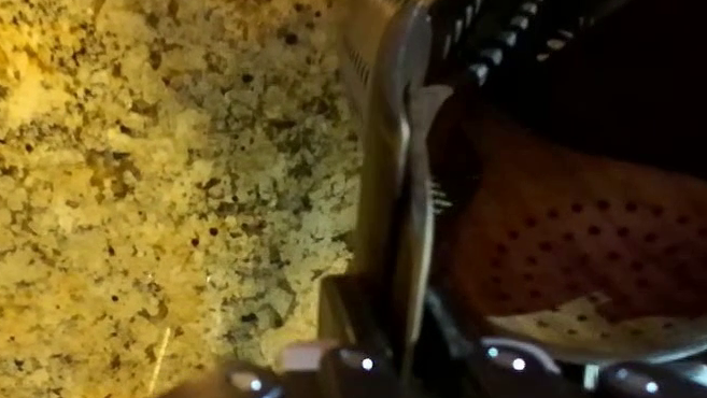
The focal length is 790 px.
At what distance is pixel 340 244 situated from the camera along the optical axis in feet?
1.555

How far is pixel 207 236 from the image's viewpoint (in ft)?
1.527

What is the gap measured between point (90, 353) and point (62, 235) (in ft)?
0.265

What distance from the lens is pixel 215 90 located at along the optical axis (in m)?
0.441

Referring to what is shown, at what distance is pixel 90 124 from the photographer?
43.9 cm

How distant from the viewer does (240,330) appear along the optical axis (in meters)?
0.485

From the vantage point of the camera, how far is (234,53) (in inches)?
17.16

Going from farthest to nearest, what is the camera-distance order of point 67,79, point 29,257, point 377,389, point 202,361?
point 202,361 > point 29,257 > point 67,79 > point 377,389

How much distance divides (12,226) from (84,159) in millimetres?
63

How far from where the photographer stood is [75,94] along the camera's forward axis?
0.433m

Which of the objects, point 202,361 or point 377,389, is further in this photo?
point 202,361

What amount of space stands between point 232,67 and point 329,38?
0.180 ft

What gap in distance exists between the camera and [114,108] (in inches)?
17.24

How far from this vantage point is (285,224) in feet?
1.535

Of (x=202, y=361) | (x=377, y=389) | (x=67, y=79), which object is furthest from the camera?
(x=202, y=361)

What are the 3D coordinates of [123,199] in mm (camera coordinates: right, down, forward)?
(-136, 0, 454)

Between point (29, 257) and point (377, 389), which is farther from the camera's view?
point (29, 257)

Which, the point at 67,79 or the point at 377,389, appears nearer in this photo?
the point at 377,389

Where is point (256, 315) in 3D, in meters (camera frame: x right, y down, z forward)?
(-0.060, 0.073, 0.483)

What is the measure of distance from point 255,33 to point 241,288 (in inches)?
5.96

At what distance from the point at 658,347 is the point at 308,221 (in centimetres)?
28.5

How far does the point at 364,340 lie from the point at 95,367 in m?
0.390

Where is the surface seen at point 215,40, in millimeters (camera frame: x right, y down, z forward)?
(-76, -87, 433)
